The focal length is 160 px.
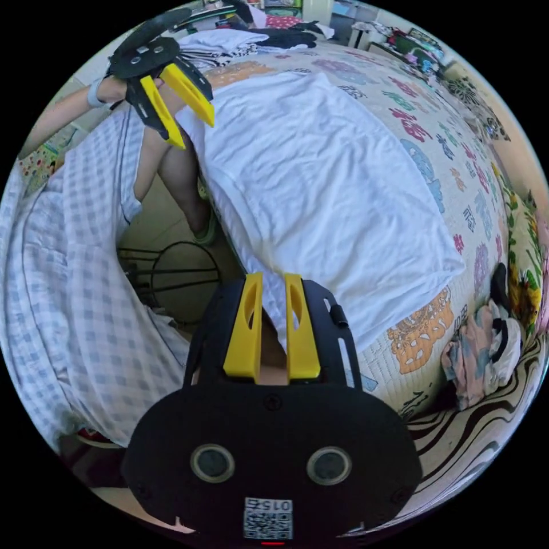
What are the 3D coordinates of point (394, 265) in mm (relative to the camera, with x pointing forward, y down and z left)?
(170, -18, -150)

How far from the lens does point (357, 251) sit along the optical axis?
170 mm

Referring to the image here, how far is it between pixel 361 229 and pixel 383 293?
82 millimetres

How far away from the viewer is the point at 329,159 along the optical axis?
166mm

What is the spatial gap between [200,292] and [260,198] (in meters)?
0.597

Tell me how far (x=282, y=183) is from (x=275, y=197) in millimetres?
20

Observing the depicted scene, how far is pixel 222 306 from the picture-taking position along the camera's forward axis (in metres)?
0.087

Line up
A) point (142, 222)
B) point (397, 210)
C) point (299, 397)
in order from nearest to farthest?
point (299, 397), point (397, 210), point (142, 222)

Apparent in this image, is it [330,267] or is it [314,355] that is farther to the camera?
[330,267]

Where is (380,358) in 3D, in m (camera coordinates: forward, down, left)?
(0.175, 0.106, -0.141)

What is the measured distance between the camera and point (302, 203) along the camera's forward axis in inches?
6.70

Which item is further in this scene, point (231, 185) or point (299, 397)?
point (231, 185)

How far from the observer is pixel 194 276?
0.656 meters

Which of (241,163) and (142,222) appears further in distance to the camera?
(142,222)

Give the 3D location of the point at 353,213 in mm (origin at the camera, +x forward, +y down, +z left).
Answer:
(169, -78, -91)

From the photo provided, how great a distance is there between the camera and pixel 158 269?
2.123 ft

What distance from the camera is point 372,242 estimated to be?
16.9cm

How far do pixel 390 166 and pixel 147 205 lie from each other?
959 millimetres

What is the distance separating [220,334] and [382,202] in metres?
0.228

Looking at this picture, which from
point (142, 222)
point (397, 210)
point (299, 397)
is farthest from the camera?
point (142, 222)

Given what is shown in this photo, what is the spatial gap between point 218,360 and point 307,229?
0.505 feet

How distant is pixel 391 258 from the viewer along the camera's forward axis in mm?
170

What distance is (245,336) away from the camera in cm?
7.2
